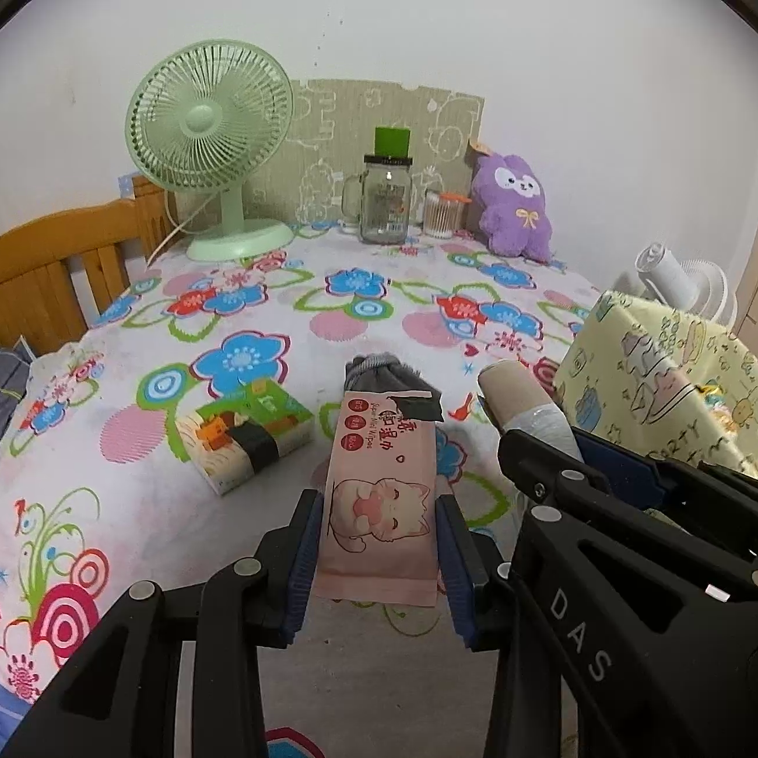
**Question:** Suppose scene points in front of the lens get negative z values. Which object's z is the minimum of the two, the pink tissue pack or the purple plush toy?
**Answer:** the purple plush toy

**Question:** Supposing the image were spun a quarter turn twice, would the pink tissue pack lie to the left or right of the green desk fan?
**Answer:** left

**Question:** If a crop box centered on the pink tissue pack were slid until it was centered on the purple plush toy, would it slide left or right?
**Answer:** right

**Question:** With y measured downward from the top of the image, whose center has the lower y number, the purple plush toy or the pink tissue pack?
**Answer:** the purple plush toy

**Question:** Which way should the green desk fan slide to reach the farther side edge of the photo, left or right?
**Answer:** right

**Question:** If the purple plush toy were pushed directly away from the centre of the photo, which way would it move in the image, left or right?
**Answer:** right

